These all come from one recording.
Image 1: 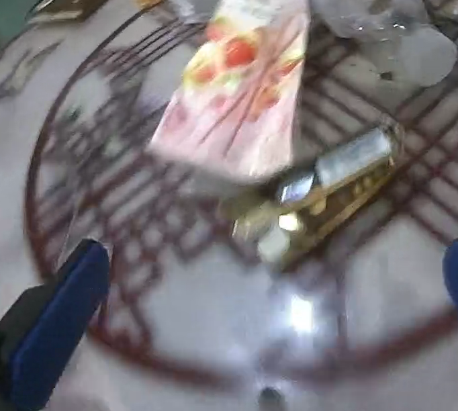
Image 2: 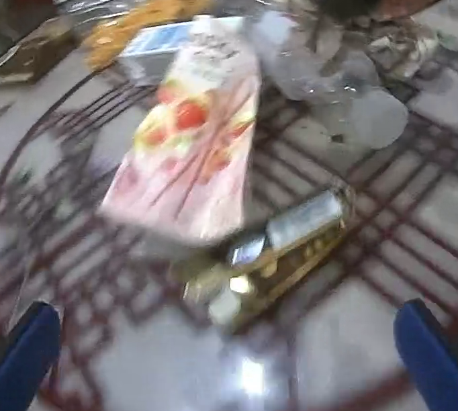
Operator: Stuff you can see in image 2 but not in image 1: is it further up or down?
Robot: Up.
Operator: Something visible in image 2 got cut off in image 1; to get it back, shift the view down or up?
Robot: Up.
